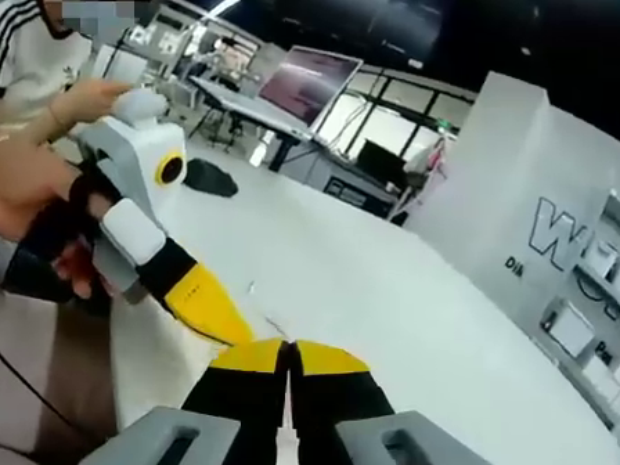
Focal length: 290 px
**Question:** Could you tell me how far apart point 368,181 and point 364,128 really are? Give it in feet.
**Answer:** 7ft.

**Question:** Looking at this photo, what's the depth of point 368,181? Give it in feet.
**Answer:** 8ft.

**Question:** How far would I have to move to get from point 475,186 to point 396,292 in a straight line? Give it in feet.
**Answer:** 8ft.

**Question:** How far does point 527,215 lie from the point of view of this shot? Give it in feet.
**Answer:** 7ft.

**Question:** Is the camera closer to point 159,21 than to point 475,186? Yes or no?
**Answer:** No.

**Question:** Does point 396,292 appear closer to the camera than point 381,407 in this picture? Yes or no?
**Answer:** No.

